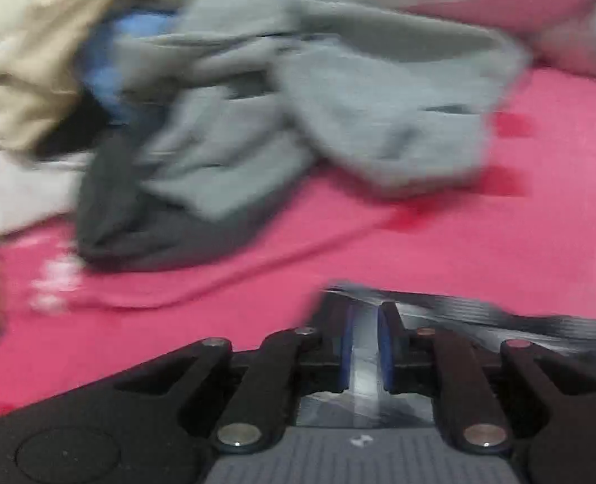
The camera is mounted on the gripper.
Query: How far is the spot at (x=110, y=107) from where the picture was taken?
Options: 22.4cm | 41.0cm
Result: 41.0cm
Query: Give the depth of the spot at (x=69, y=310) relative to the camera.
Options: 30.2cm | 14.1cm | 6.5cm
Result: 30.2cm
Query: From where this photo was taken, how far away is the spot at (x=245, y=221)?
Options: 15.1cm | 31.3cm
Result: 31.3cm
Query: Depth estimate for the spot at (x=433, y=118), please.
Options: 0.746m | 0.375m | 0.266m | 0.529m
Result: 0.266m
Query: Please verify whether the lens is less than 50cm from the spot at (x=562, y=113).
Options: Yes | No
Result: Yes
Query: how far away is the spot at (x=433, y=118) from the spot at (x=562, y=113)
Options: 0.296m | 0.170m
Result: 0.170m
